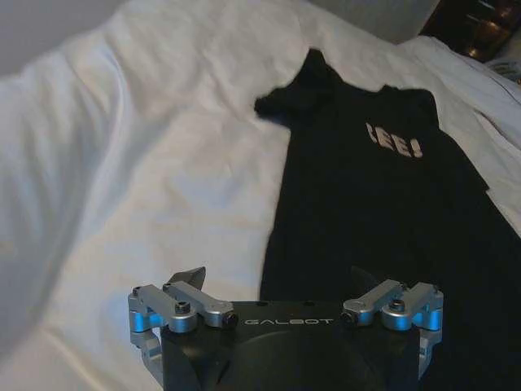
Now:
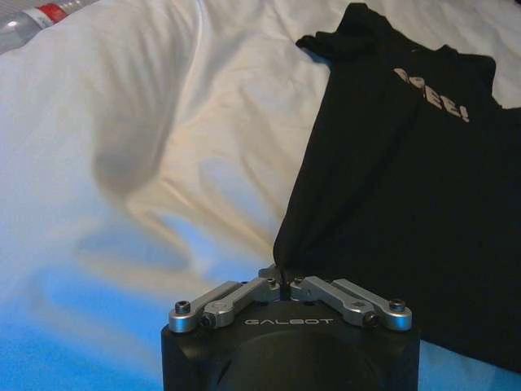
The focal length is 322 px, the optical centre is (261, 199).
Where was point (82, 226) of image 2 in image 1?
out of view
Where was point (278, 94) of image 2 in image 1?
[213, 183]
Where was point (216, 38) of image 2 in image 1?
[138, 119]
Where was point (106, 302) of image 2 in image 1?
out of view
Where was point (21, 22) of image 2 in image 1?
out of view
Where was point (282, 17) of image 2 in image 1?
[221, 84]
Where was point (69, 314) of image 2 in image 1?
out of view
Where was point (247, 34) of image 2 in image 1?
[179, 109]
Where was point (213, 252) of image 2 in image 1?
out of view
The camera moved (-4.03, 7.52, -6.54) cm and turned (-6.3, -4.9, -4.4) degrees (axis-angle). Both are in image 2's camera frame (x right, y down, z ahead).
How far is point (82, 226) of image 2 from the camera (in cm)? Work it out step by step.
In image 1: out of view, so can't triangulate
Estimated depth ≈ 21.0 cm
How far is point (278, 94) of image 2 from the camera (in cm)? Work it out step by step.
In image 1: (213, 183)
Lens distortion: small
Corrected for the turn = (213, 183) rotated by (6.3, 4.9, 4.4) degrees = (243, 145)
Shift in y = 145 − 94 = 51 px
Pixels from centre = 145 − 199 = -54 px
Depth = (focal length × move down − pixels from centre × move ahead) / shift = (322 × 7.52 − (-54) × (-6.54)) / 51 = (2421.44 − 353.16) / 51 = 2068.28 / 51 = 40.6 cm
